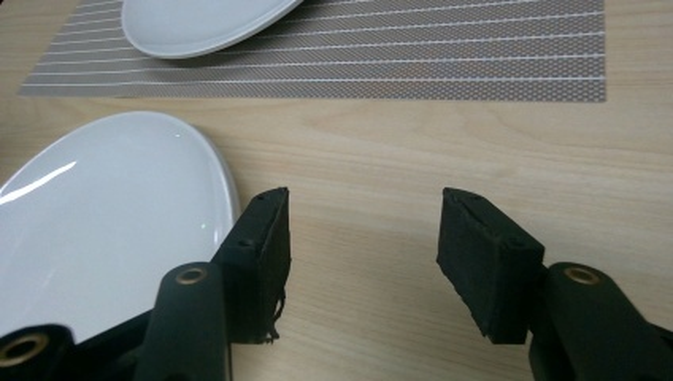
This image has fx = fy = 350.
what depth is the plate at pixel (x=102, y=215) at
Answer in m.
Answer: 0.205 meters
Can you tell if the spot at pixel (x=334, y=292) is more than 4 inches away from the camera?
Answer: Yes
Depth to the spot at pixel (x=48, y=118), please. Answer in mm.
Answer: 283 millimeters
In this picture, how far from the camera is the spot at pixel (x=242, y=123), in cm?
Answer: 20.6 centimeters
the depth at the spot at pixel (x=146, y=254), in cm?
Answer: 18.3 centimeters
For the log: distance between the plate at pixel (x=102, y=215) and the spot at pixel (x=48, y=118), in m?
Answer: 0.146 meters
